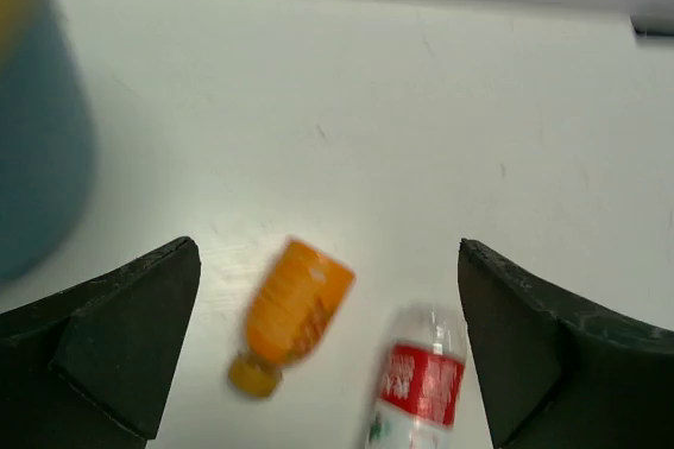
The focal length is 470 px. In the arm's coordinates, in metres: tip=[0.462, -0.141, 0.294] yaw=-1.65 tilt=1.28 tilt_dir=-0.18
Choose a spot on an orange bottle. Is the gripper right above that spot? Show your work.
Orange bottle: at (302, 292)
Going straight down, the gripper lands at: (241, 327)
Offset right in the picture ≈ 0.040 m
Offset up in the picture ≈ 0.024 m
Picture right, in the arm's axes = (cos(yaw), sin(yaw)) = (cos(-1.65), sin(-1.65)) = (-0.079, -0.997)
Picture up, in the arm's axes = (-sin(yaw), cos(yaw)) = (0.997, -0.079)
Move = offset right × picture right + offset up × picture up = 0.040 × (-0.079, -0.997) + 0.024 × (0.997, -0.079) = (0.021, -0.042) m
Goal = tip + move = (0.462, -0.141) + (0.021, -0.042) = (0.483, -0.183) m
Length of the move = √(0.021² + (-0.042)²) = 0.047 m
Lined up (within 0.02 m)? 0.047 ≥ 0.02, so no
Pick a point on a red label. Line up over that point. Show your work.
Red label: at (421, 379)
Going straight down, the gripper lands at: (241, 327)
Offset right in the picture ≈ 0.140 m
Offset up in the picture ≈ -0.036 m
Picture right, in the arm's axes = (cos(yaw), sin(yaw)) = (cos(-1.65), sin(-1.65)) = (-0.079, -0.997)
Picture up, in the arm's axes = (-sin(yaw), cos(yaw)) = (0.997, -0.079)
Move = offset right × picture right + offset up × picture up = 0.140 × (-0.079, -0.997) + (-0.036) × (0.997, -0.079) = (-0.047, -0.137) m
Goal = tip + move = (0.462, -0.141) + (-0.047, -0.137) = (0.415, -0.278) m
Length of the move = √((-0.047)² + (-0.137)²) = 0.145 m
Lined up before moving (within 0.02 m)? 0.145 ≥ 0.02, so no
